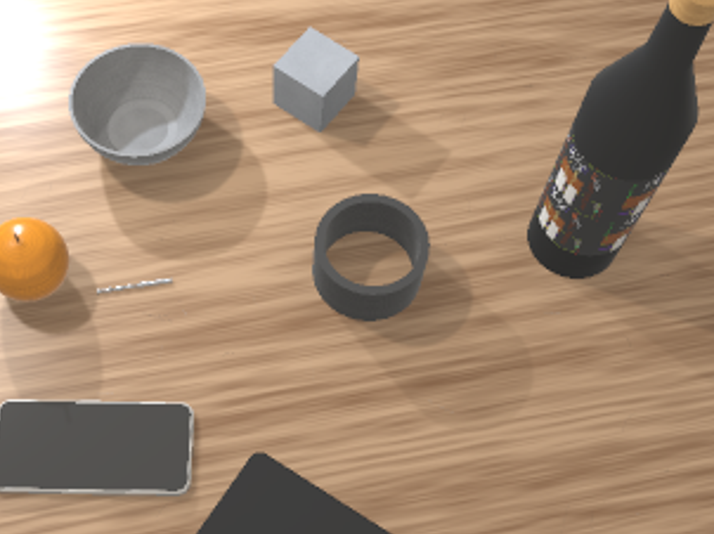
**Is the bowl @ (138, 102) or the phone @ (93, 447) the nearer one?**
the phone

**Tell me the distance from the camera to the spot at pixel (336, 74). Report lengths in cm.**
approximately 92.5 cm

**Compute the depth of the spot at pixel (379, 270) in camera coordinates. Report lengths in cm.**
approximately 90.0 cm

